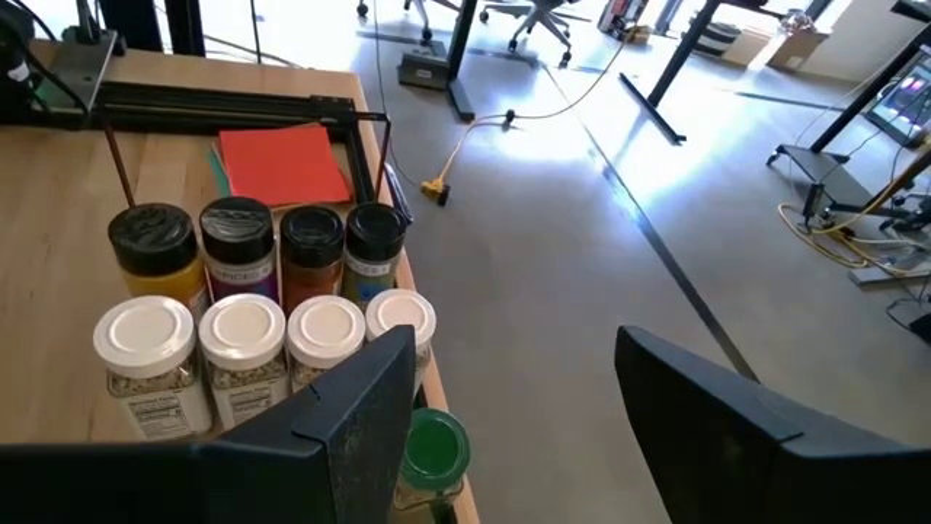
In this wrist camera shot, should the white-lidded spice jar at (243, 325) be moved to the right or to the left to line up with the gripper?
A: right
B: left
A: right
The camera is staying still. Which way should the pale lid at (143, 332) move so it's centred from side to side in the photo?
A: left
B: right
B: right
